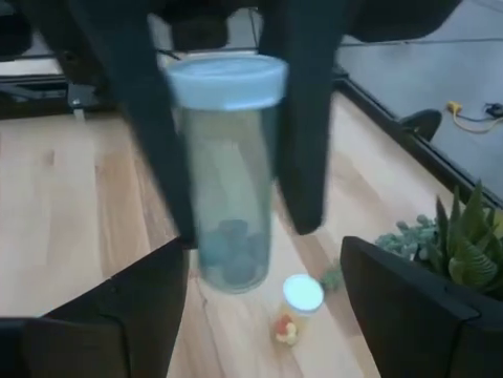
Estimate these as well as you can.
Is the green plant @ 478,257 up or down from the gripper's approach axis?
Go down.
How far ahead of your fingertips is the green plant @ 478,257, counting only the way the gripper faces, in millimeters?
Roughly 81 millimeters.
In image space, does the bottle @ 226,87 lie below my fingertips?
No.
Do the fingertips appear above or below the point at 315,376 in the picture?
The fingertips appear above the point at 315,376 in the picture.
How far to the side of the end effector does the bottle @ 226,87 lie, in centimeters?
Should be 1.2 centimeters to the left.
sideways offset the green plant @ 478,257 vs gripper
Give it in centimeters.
Approximately 13.7 centimeters to the right.
